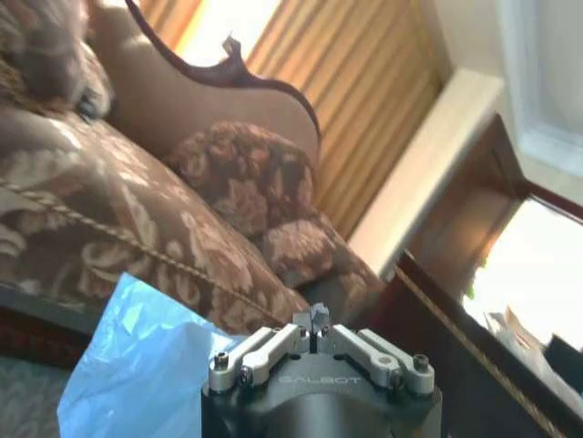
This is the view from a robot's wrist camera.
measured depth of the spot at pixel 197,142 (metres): 1.3
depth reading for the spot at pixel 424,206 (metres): 2.7
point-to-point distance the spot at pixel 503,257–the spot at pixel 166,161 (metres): 2.8
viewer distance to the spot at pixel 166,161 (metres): 1.3
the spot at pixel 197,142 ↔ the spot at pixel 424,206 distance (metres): 2.1
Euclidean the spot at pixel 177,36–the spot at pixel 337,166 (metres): 1.7
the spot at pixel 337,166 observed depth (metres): 3.0
